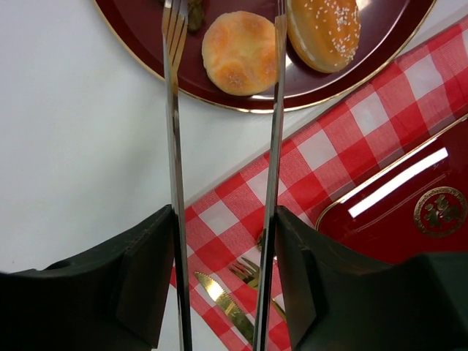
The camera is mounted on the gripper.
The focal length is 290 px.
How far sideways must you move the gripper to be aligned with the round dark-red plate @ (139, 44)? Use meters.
Should be 0.075m left.
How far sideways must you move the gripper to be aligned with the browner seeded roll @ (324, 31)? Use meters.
Should be 0.073m right.
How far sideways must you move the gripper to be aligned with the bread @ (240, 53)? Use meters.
Should be 0.010m right.
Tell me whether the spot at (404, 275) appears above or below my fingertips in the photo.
The spot at (404, 275) appears below the fingertips in the photo.
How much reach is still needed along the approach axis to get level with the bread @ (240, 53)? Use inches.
Approx. 5.2in.
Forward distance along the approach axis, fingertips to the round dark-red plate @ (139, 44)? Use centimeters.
It's 16.1cm.
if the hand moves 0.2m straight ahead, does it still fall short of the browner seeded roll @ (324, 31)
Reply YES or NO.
NO
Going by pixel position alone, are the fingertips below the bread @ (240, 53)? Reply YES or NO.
YES.
